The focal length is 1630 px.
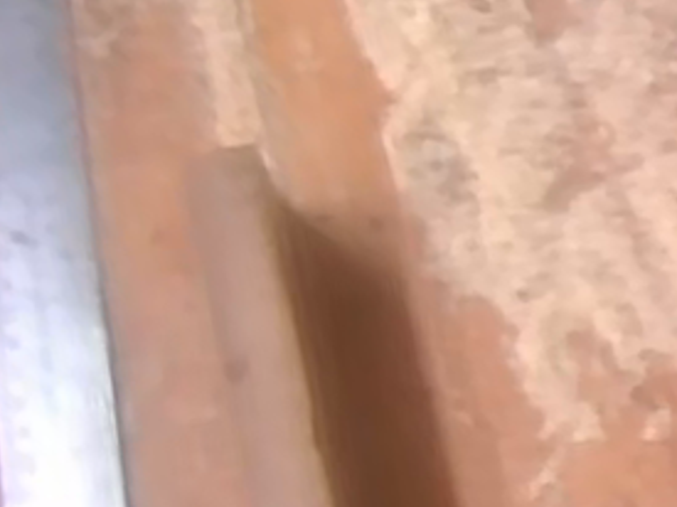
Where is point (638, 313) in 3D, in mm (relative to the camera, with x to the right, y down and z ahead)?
(92, 18, 496)

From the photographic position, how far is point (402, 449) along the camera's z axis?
0.488 metres

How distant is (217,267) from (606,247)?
12.5cm

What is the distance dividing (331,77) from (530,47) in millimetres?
66

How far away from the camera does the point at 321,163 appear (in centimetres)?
52.9

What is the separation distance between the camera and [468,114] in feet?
1.739

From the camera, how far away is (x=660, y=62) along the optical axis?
0.527 meters

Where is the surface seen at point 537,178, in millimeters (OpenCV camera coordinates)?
(63, -24, 519)

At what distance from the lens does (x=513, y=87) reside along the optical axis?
532 millimetres

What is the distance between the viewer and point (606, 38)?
53.3 cm

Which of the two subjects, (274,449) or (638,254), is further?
(638,254)

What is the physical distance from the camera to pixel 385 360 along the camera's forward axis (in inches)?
19.70

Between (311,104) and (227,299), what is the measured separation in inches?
4.11

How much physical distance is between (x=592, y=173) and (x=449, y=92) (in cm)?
5.4

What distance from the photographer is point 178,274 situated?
525 millimetres

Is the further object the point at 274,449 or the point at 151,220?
the point at 151,220

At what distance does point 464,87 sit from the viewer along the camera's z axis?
0.534 m

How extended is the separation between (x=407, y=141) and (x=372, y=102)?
0.059ft

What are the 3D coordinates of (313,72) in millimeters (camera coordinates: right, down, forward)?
(-7, -59, 544)

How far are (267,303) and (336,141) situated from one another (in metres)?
0.092
